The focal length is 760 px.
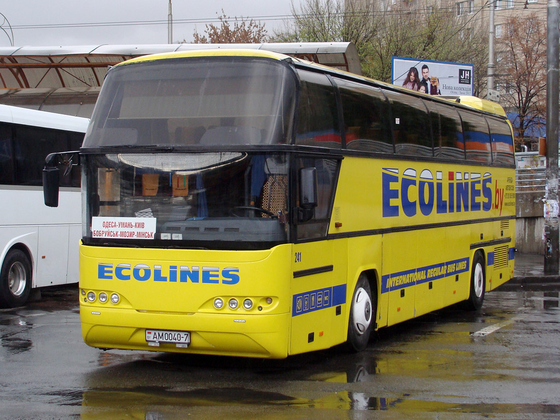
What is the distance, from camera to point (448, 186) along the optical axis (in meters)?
12.1

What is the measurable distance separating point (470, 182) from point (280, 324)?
689 centimetres

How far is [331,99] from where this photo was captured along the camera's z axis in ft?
27.9

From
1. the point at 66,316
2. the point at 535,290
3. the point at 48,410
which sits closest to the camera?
the point at 48,410

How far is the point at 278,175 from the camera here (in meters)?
7.41

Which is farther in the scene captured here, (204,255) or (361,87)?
(361,87)

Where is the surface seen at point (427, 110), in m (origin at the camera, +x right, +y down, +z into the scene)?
(2.22, -1.50, 11.42)

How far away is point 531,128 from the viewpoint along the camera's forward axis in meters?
48.1

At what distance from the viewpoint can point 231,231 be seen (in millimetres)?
7359

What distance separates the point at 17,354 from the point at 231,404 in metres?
3.55

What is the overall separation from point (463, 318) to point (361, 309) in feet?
14.2

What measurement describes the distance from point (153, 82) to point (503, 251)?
31.7 feet

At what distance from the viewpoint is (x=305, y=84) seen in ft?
26.1

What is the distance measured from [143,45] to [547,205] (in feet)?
52.6

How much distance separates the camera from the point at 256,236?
730 cm

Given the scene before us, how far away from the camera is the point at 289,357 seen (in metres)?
9.13

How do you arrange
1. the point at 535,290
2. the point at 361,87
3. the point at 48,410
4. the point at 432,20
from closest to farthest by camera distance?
the point at 48,410 → the point at 361,87 → the point at 535,290 → the point at 432,20

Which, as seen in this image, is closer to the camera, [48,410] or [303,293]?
[48,410]

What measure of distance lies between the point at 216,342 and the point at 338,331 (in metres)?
1.69

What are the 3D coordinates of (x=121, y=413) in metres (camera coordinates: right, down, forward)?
(-1.34, 1.71, 6.38)

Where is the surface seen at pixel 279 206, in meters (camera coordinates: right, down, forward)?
(0.00, -0.03, 7.39)

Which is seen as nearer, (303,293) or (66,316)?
(303,293)

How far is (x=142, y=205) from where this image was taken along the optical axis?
7.68m
